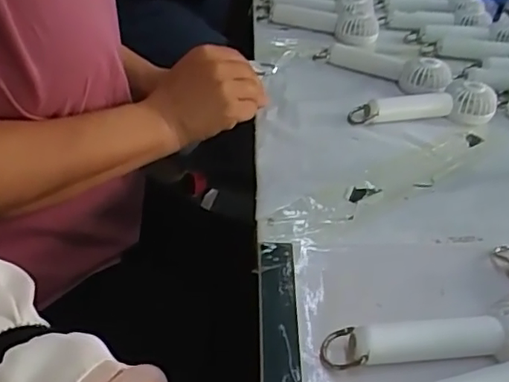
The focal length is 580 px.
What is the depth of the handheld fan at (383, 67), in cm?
69.2
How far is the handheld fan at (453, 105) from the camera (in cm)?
61.5
